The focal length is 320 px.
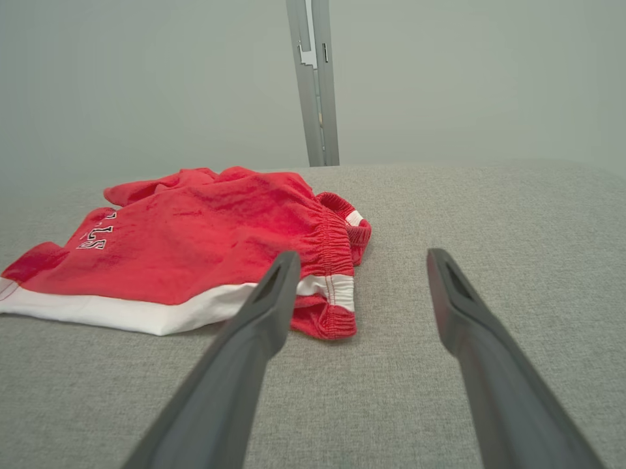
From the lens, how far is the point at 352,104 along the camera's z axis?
0.702 metres

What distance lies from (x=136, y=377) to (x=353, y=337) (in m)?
0.139

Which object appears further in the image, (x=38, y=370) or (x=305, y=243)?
(x=38, y=370)

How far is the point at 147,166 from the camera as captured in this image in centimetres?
82.8

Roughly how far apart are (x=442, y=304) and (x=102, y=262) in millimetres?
278

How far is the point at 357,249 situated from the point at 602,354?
18.1 centimetres

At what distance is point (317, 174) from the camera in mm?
445

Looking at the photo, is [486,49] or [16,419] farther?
[486,49]

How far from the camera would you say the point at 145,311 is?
0.801 feet

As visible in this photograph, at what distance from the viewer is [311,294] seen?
20.9cm

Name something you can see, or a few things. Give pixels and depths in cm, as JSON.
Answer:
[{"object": "shorts", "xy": [194, 253], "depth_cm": 25.2}]

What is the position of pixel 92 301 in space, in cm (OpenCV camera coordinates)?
(-16.4, 5.1, 25.8)

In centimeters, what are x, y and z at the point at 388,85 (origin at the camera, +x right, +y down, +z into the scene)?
(16.3, -32.0, 67.0)

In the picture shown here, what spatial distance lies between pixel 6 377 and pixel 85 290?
0.232 ft

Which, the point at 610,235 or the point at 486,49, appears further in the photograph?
the point at 486,49

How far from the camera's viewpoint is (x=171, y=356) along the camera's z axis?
0.220 meters

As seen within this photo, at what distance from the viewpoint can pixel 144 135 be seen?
2.581 feet

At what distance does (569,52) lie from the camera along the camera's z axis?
0.587m
